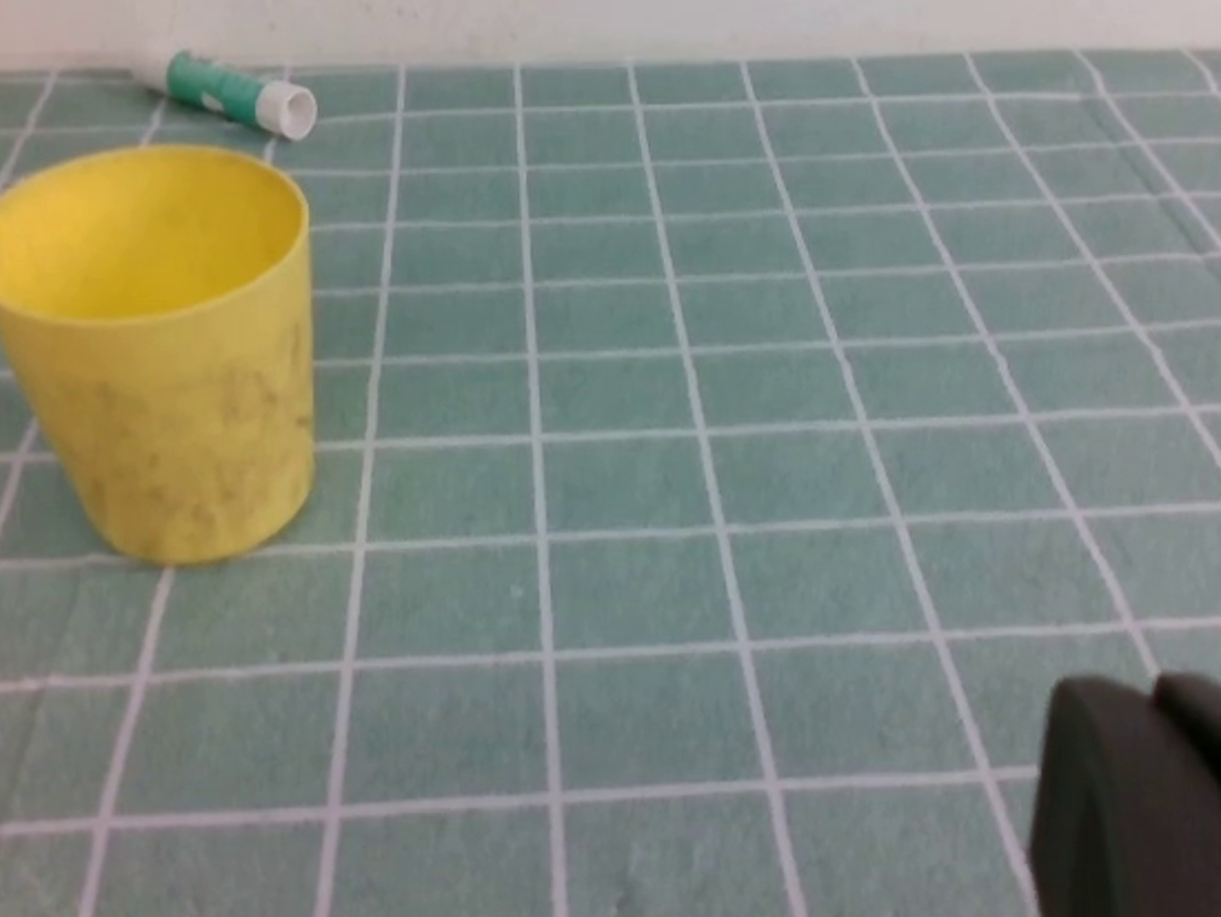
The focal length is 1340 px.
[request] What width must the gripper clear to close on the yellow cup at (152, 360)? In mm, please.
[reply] 71 mm
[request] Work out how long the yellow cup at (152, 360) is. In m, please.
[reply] 0.108 m
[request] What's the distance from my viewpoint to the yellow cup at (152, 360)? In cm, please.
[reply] 29.9 cm
